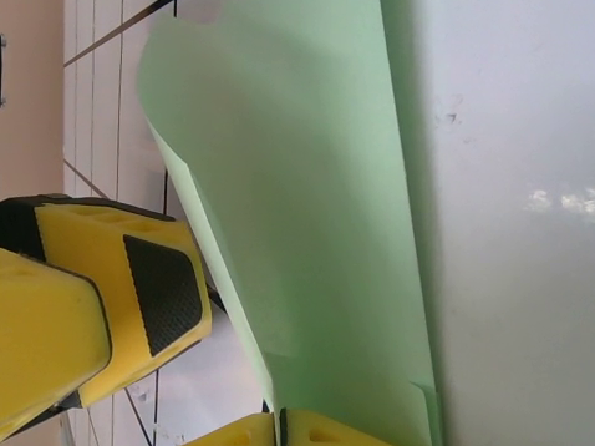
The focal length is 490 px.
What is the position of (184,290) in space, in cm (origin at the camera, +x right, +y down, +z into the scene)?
(-2.6, 1.5, 11.0)

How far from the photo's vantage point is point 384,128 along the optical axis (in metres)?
0.09

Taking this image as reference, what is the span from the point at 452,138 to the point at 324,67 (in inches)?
1.34

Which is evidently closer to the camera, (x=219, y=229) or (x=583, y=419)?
(x=583, y=419)

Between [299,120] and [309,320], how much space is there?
0.137 feet

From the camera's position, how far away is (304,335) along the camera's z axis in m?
0.10

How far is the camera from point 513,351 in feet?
0.22

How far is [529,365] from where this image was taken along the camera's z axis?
64 mm

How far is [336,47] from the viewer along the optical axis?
0.313 ft

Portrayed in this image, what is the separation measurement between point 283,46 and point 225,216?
0.130 feet

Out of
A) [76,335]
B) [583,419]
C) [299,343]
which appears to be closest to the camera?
[583,419]

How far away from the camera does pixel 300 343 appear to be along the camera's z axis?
0.334 feet

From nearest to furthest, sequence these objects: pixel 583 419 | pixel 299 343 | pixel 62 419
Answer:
1. pixel 583 419
2. pixel 299 343
3. pixel 62 419

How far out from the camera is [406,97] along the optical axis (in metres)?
0.08

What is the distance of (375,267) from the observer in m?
0.09

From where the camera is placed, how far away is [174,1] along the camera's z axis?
0.627 feet

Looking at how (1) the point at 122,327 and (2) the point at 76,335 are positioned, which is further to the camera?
(1) the point at 122,327

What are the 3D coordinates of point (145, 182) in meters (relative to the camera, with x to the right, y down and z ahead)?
(-0.072, -0.019, 0.232)

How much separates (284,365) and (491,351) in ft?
0.15

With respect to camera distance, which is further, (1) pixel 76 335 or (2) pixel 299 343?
(2) pixel 299 343

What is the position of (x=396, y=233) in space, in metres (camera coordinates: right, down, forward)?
(0.016, 0.002, 0.083)

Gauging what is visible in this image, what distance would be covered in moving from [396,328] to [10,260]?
0.07 meters

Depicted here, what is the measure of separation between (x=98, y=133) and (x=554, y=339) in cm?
34.0
